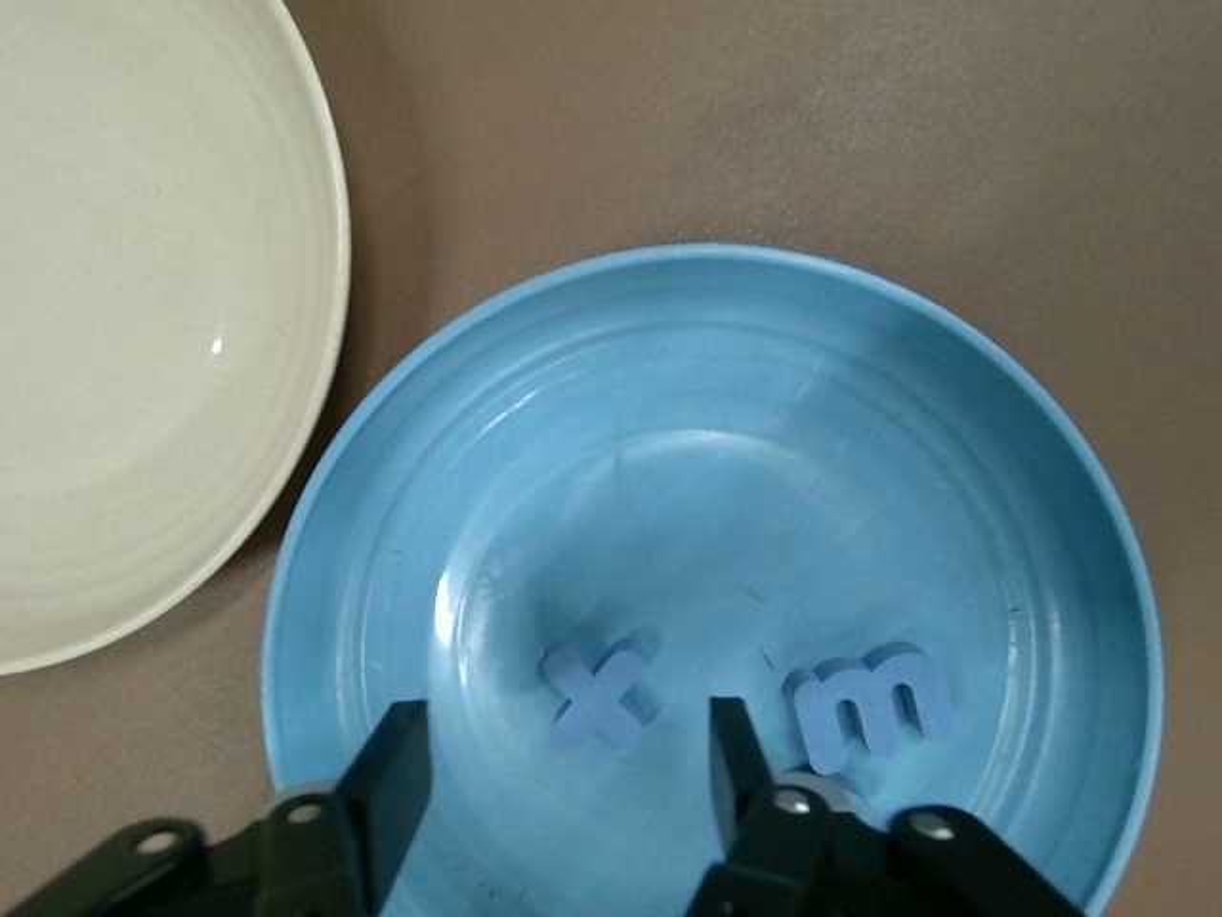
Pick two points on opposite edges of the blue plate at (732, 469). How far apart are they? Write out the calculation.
Real span ≈ 18.8 cm
Edges: (274, 583), (1147, 576)
Span in pixels = √((1147 − 274)² + (583 − 576)²) = 873 px
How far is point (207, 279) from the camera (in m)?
0.184
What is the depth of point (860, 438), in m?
0.178
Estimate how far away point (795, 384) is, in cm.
17.6
